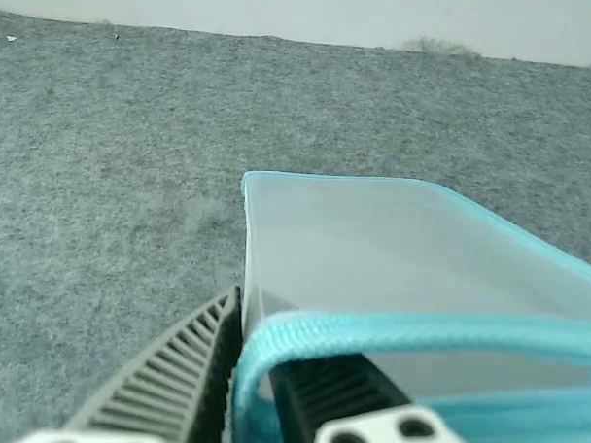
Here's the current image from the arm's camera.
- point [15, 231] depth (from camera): 26.6 cm.
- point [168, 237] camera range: 26.6 cm.
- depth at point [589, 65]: 40.1 cm.
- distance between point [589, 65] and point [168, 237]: 39.9 cm.
